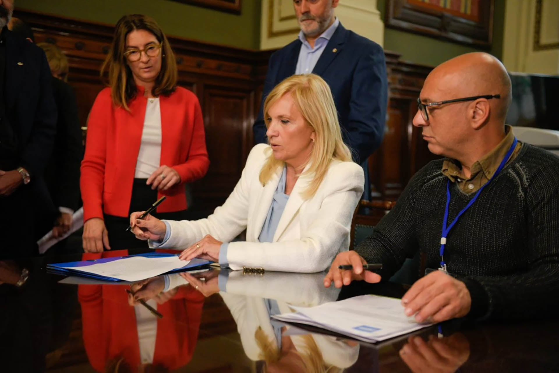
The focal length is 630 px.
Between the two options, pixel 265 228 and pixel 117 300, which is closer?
pixel 117 300

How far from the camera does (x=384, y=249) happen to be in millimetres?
1690

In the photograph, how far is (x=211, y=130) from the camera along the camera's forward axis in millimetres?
4535

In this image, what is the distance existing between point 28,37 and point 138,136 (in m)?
1.01

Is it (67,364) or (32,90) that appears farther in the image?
(32,90)

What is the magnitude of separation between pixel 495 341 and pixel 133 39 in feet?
6.61

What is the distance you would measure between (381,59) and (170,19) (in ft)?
6.55

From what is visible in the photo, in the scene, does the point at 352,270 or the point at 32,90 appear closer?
the point at 352,270

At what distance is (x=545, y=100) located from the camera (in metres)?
4.81

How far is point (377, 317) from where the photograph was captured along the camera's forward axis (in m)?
1.17

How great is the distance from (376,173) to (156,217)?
2633mm

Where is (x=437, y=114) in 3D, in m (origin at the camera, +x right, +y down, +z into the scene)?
(0.40, -0.18, 1.57)

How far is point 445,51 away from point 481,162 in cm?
448

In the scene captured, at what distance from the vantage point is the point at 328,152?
2.09 meters

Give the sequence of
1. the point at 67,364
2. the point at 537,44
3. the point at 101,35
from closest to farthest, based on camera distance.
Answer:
the point at 67,364
the point at 101,35
the point at 537,44

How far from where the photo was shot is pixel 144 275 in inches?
62.3

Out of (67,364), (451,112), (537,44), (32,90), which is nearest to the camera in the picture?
(67,364)

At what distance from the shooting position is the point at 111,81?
2588 mm

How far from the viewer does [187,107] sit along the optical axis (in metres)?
2.68

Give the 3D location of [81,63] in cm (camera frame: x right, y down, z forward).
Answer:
(-121, -75, 382)

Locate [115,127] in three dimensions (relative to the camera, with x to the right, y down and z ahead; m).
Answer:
(-0.67, -0.24, 2.56)

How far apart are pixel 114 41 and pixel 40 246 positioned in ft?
3.49

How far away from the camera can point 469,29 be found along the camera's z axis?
5902mm
